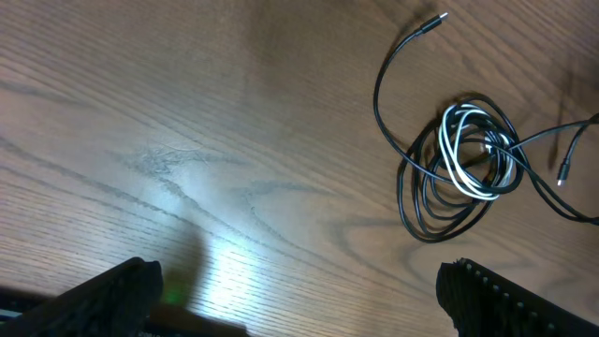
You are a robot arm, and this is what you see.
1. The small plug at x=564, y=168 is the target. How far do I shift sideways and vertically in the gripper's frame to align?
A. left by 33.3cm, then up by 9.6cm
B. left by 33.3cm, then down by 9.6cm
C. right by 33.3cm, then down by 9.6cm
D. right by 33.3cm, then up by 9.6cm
C
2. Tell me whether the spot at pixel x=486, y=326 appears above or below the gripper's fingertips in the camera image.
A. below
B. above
A
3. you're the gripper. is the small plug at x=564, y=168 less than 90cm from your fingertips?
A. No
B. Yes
B
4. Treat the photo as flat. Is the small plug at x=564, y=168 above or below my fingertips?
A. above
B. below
A
